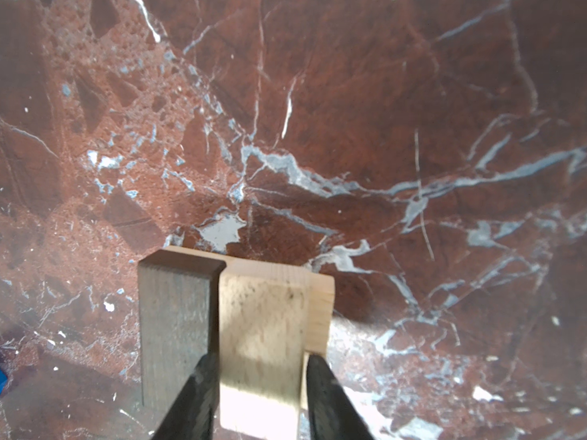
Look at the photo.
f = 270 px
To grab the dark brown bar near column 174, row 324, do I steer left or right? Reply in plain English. Pretty sure it's left.
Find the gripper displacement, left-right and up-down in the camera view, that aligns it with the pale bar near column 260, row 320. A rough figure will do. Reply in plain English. Move the gripper 0.00 m right and 0.02 m up.
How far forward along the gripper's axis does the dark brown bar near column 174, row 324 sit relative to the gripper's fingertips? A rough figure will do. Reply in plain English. Approximately 0.01 m.
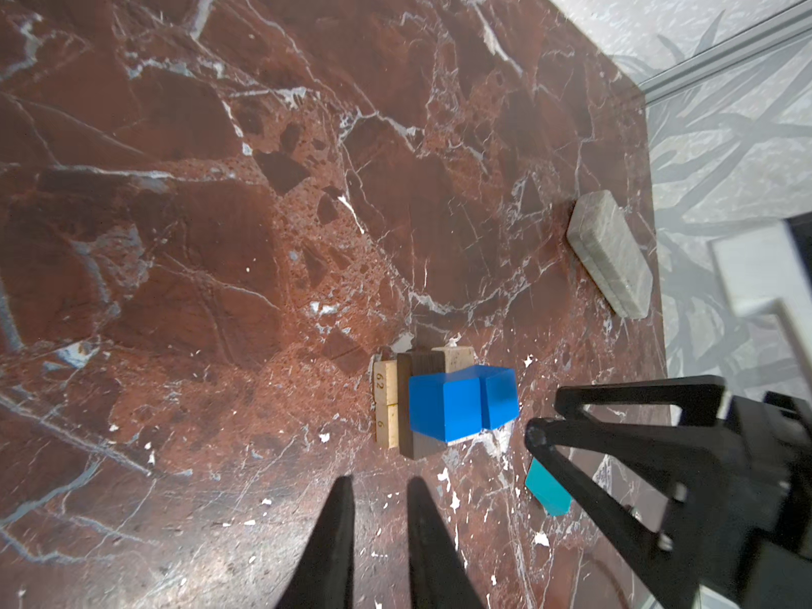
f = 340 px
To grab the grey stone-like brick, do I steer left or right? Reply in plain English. Pretty sure it's right.
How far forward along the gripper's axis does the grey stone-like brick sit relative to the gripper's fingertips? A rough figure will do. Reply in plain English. Approximately 0.30 m.
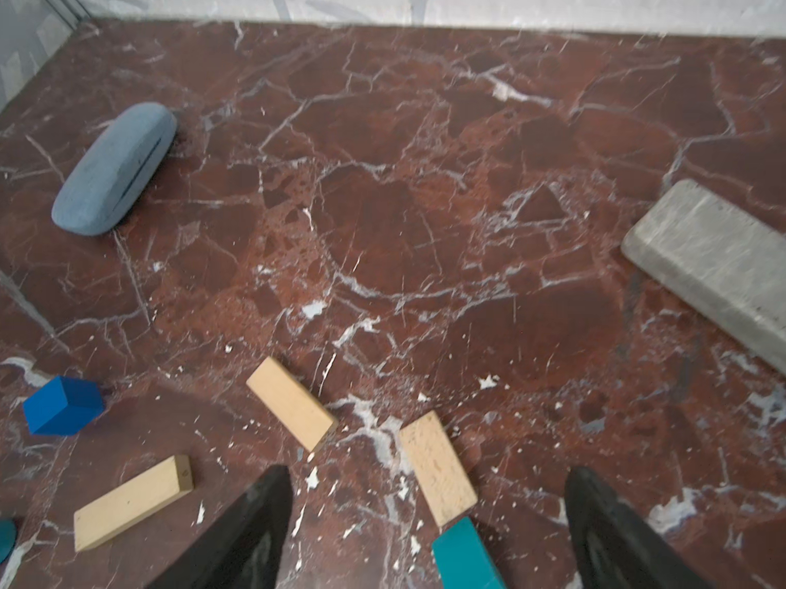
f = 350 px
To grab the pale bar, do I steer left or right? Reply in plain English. Pretty sure it's right.
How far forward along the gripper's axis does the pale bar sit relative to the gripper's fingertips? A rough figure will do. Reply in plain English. Approximately 0.09 m.
